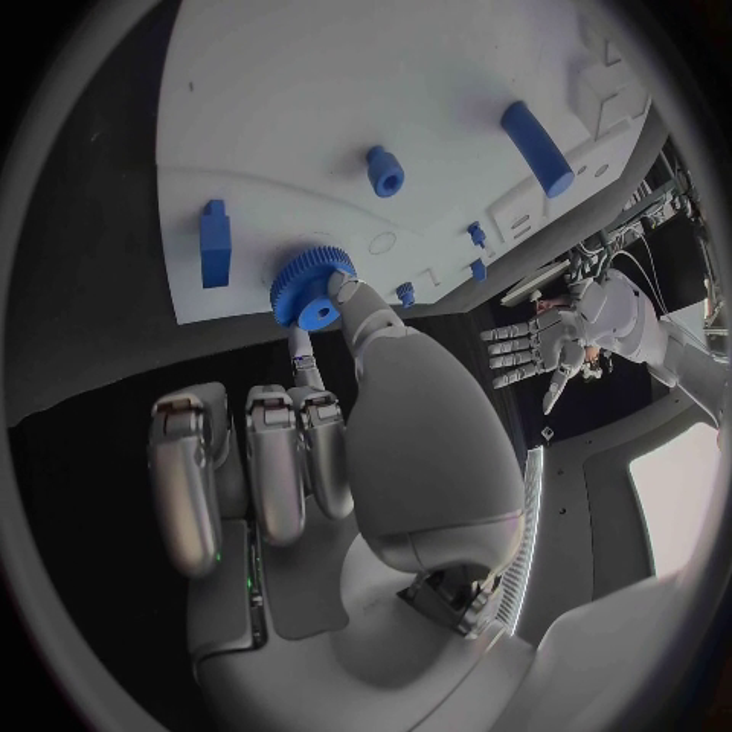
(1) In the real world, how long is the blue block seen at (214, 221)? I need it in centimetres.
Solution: 3.1 centimetres
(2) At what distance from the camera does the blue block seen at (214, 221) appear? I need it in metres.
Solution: 0.064 metres
